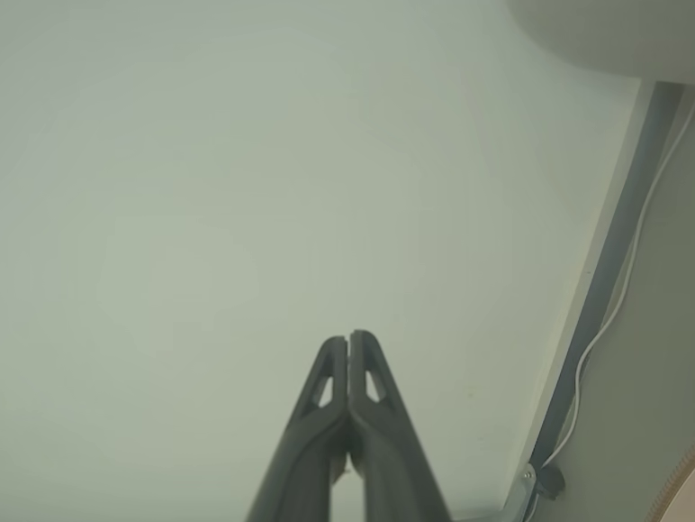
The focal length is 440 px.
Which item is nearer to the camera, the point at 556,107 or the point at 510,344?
the point at 556,107

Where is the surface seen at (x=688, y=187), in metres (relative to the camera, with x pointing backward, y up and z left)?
(-0.600, 0.099, -0.456)

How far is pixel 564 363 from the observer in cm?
78.0

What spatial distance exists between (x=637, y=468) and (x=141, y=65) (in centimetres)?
89.2

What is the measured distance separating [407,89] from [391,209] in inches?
6.24

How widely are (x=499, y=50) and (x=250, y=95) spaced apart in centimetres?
32.5

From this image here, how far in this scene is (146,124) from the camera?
0.578 m

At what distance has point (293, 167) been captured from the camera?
0.621m

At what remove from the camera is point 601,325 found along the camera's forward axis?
2.479ft

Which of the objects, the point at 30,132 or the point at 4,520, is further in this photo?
the point at 4,520

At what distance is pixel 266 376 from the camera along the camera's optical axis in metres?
0.737

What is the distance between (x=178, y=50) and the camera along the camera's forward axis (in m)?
0.555

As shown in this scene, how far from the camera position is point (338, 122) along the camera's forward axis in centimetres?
60.8

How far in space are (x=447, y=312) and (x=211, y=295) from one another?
0.380 m

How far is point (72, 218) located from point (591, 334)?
2.739 ft

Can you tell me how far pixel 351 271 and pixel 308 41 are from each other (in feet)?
1.019

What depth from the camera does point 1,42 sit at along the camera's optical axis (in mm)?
522

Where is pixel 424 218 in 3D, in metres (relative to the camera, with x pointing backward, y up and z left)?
(-0.669, 0.062, -0.113)

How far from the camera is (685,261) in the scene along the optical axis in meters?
0.595

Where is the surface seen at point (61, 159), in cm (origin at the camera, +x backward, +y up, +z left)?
(-57.8, 13.1, 36.9)

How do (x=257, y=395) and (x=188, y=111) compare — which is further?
(x=257, y=395)
